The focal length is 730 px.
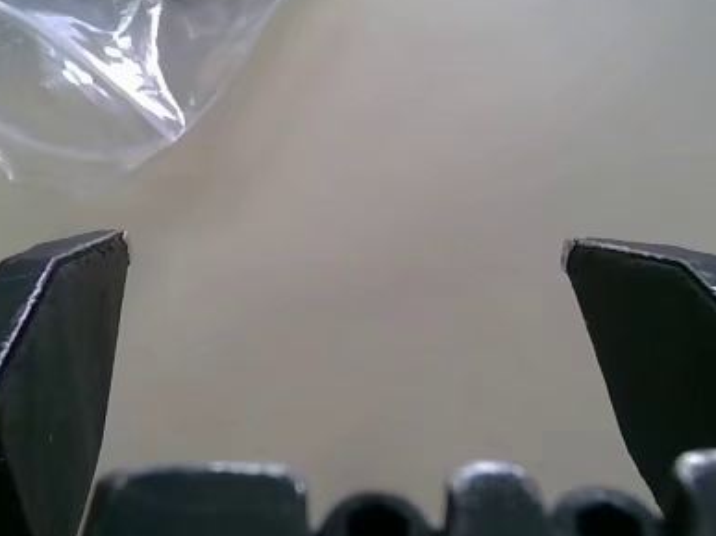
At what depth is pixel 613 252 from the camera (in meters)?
0.093

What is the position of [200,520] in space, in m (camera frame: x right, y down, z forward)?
(-0.011, 0.018, 0.052)

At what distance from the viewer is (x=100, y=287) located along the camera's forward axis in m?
0.089

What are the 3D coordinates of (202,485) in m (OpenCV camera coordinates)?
(-0.012, 0.016, 0.055)

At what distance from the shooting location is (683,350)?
0.078 metres

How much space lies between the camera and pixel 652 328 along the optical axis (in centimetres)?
8.4

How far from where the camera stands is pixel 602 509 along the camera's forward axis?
0.188 ft

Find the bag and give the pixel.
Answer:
[86,58]

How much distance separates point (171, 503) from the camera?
53mm

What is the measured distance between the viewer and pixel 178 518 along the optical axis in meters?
0.052

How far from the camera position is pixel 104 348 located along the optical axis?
0.088 m
